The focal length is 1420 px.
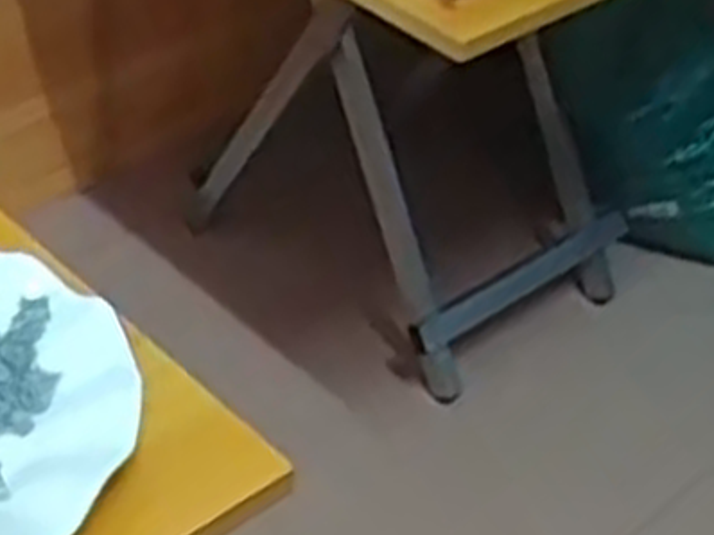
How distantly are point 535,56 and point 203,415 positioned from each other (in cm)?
80.6

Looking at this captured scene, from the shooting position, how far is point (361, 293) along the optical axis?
1.272 m

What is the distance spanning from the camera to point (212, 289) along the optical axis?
1.403 meters

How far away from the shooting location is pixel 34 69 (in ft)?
4.365

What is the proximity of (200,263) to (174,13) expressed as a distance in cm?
24.7

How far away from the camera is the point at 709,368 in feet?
4.395

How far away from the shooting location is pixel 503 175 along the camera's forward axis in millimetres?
1350

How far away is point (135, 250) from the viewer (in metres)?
1.355

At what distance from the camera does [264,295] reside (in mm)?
1365

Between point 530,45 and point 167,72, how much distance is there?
14.34 inches

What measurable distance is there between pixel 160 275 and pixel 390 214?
264 mm

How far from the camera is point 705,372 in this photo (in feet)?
4.397

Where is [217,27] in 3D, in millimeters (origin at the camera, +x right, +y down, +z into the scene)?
(-135, -232, 1367)

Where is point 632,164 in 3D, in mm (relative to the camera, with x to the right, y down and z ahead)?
(265, -99, 1361)

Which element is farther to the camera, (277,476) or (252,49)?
(252,49)

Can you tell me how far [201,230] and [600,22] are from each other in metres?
0.432

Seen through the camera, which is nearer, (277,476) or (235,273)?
(277,476)

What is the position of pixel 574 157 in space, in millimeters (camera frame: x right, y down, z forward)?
(209, -106, 1355)

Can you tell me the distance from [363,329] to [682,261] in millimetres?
327

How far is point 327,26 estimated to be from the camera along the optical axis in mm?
1138
